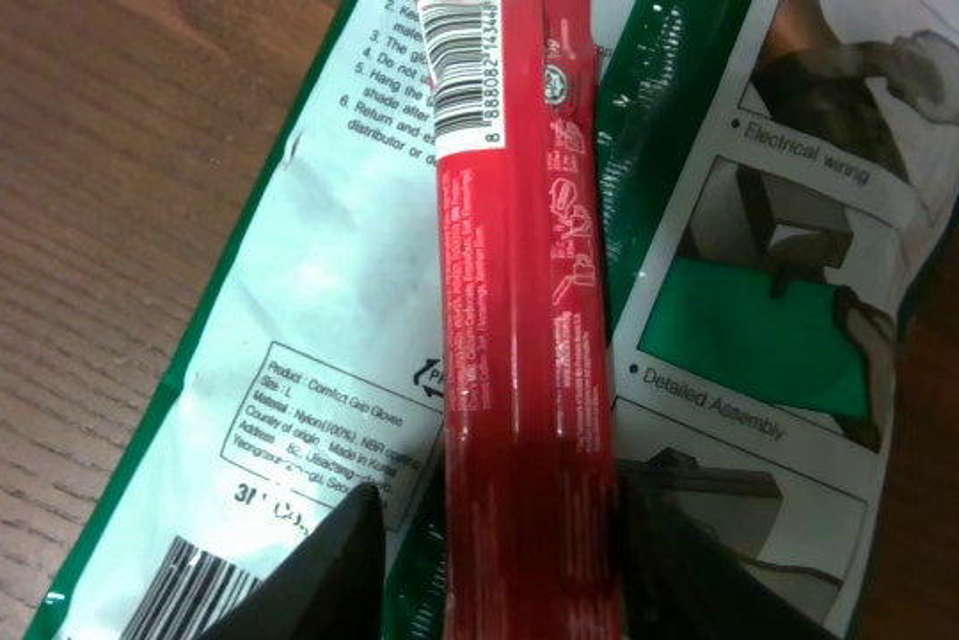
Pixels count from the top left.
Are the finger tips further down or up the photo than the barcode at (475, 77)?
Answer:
In the photo, the finger tips appear further down.
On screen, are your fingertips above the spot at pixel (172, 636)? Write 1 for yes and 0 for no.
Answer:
1.
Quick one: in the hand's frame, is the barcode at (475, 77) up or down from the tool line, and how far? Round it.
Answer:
The gripper's vertical error to the barcode at (475, 77), expressed in its own frame, is 7 cm up.
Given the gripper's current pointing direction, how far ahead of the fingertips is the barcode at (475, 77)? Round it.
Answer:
That'd be 3 cm.
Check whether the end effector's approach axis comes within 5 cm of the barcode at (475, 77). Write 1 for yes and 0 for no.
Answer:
0
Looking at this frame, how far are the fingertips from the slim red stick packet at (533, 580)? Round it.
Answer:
The fingertips are 1 cm from the slim red stick packet at (533, 580).
